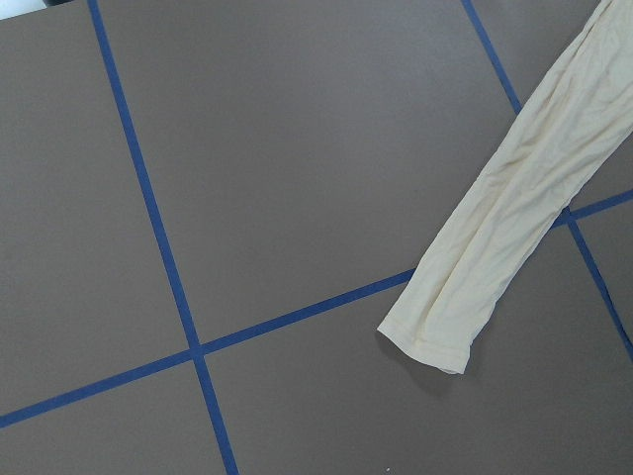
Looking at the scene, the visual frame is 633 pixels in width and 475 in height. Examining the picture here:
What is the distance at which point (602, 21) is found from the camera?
534 millimetres

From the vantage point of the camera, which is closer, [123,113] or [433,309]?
[433,309]

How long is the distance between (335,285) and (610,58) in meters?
0.412

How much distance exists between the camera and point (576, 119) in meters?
0.500

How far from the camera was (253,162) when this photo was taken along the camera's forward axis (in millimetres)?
471

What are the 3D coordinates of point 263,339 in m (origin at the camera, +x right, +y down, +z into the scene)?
(-0.050, 0.094, 0.434)

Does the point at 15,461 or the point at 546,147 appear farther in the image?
the point at 546,147

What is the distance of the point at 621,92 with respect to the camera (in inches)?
20.26

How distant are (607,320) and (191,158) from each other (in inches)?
17.70

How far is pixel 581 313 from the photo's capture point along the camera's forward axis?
0.460m

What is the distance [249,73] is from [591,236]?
39.8 centimetres

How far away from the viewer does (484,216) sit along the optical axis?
46.9cm

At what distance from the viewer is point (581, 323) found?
1.502 ft

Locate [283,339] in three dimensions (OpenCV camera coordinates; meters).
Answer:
(-0.032, 0.094, 0.436)

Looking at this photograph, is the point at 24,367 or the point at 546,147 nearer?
the point at 24,367

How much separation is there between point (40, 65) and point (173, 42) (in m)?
0.139

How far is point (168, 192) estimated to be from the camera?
1.504 feet

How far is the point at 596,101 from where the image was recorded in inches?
20.05

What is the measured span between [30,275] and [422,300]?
14.70 inches

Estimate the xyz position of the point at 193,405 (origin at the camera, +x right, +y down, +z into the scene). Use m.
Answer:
(-0.112, 0.150, 0.418)

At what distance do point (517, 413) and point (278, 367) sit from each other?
9.09 inches
